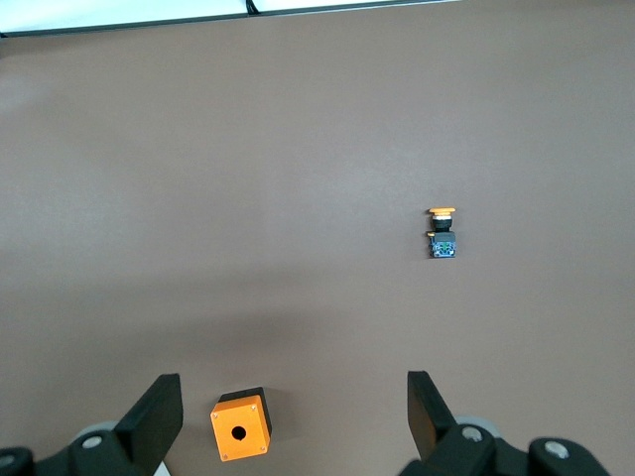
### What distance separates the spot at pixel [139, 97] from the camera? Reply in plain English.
Roughly 61.4 cm.

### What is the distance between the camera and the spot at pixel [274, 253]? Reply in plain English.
About 62.2 cm from the camera.

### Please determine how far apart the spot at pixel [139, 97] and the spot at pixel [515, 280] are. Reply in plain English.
Just about 67.5 cm.

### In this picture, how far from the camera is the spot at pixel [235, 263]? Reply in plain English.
The spot at pixel [235, 263] sits about 62.4 cm away.

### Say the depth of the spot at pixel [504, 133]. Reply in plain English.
60.8 cm or so.

